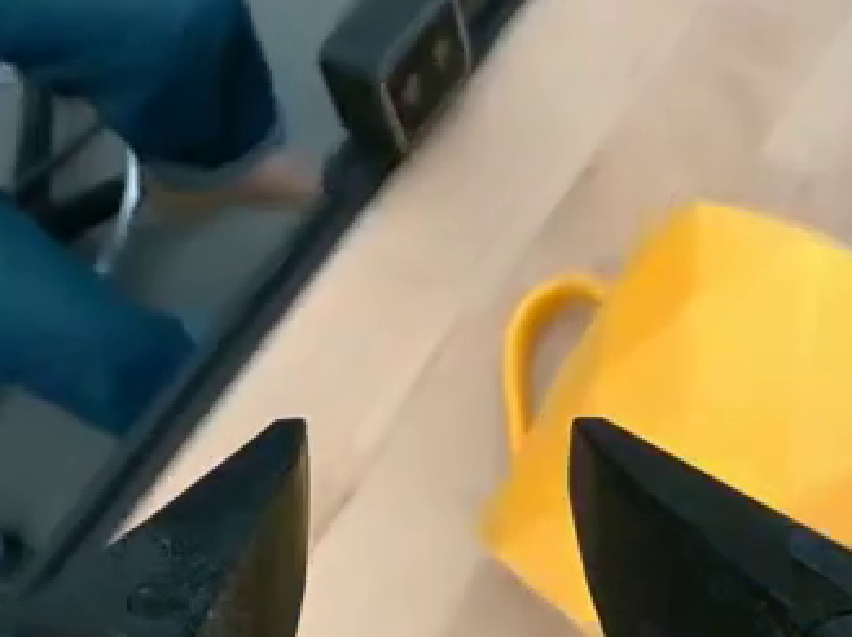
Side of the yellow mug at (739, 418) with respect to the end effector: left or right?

right

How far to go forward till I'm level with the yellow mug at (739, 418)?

61 millimeters

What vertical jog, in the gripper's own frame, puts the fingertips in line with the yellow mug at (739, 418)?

down: 29 millimeters

